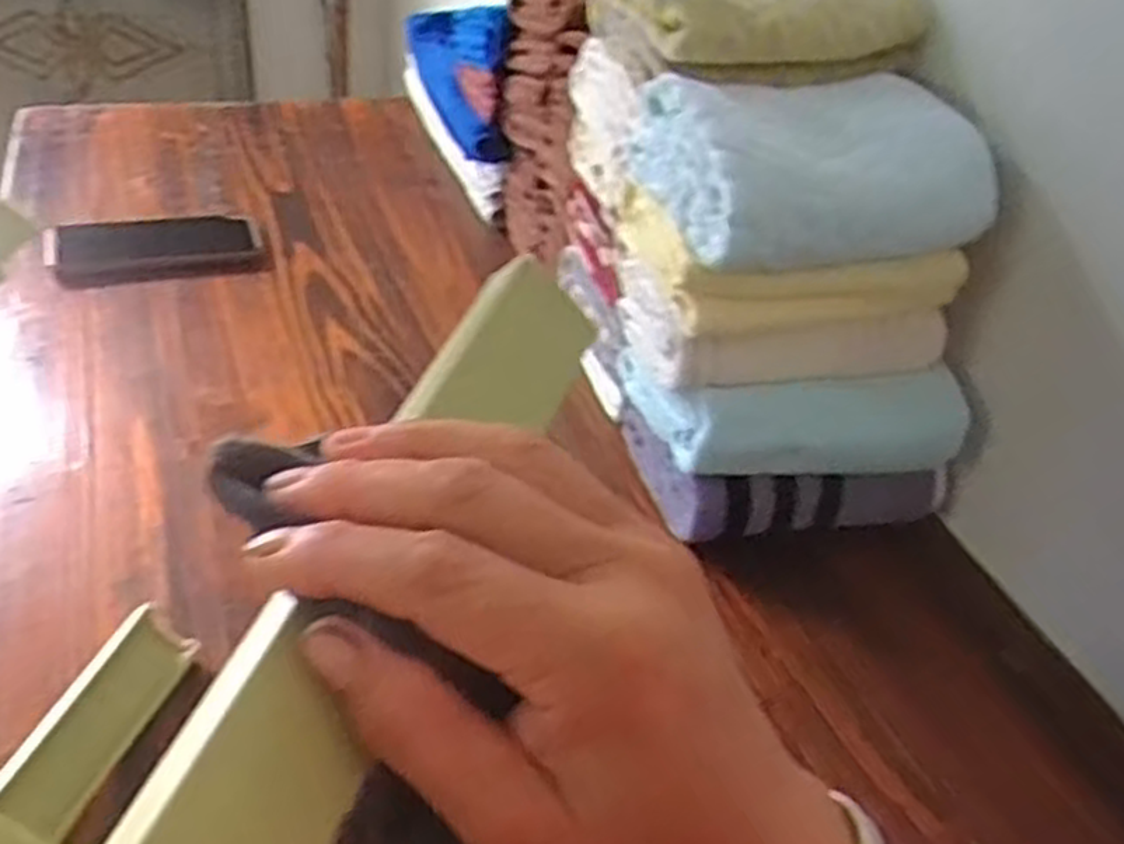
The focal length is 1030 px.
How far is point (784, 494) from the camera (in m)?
0.651
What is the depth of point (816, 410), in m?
0.621
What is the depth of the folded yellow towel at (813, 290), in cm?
61.6
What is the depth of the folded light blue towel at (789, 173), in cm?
58.3
